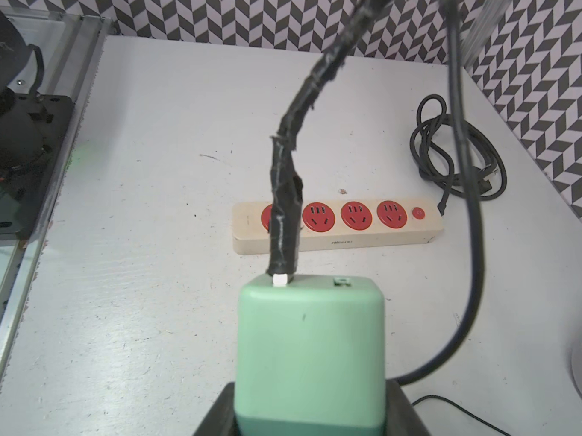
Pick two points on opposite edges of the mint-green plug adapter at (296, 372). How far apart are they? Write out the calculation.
True size ≈ 3.7 cm
Endpoints: (237, 370), (384, 376)
Size in pixels = √((384 - 237)² + (376 - 370)²) = 147 px
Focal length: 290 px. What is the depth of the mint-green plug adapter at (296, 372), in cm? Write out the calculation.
Depth = focal length × true size / size in pixels = 290 × 3.7 / 147 = 7.3 cm
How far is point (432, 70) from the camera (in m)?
0.627
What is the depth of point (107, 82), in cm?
40.8
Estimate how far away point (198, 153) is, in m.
0.368
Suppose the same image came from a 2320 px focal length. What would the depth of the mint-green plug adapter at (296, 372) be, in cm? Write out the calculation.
Depth = focal length × true size / size in pixels = 2320 × 3.7 / 147 = 58.4 cm
